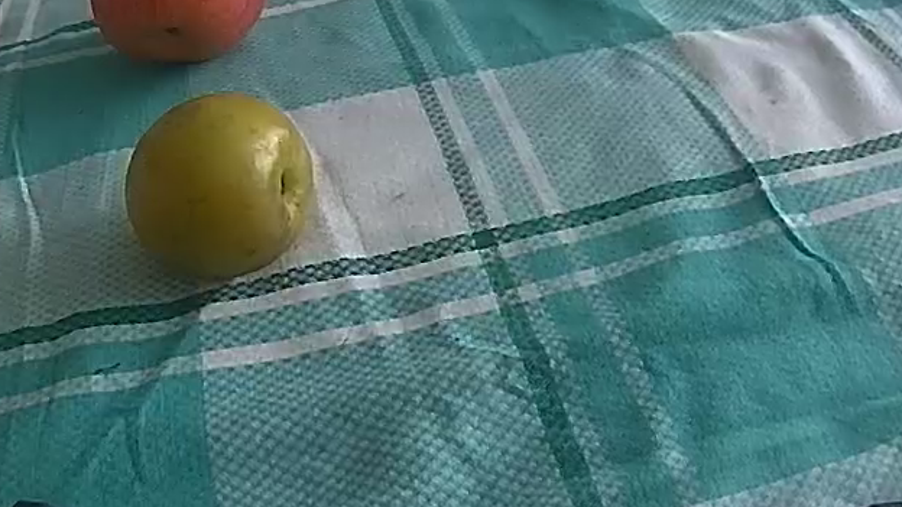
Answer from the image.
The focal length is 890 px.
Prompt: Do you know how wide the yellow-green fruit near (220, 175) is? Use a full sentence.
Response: The span of the yellow-green fruit near (220, 175) from edge to edge is 4.9 cm.

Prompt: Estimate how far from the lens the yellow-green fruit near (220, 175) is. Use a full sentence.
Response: The yellow-green fruit near (220, 175) sits 21.2 cm from the camera.

